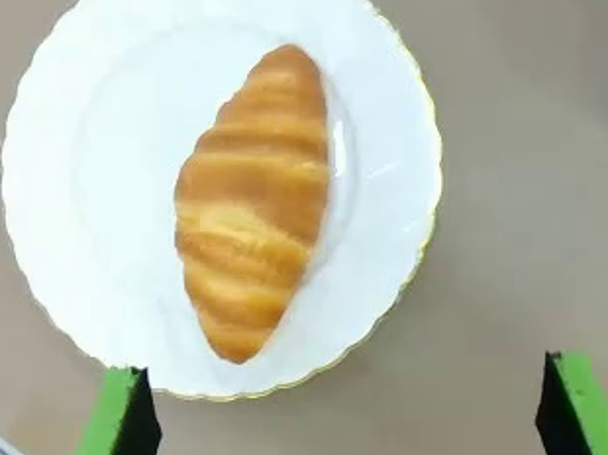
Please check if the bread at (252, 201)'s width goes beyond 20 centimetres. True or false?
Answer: False
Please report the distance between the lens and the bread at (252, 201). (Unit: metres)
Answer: Looks like 0.299 metres.
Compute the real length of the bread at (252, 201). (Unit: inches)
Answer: Maybe 5.2 inches.
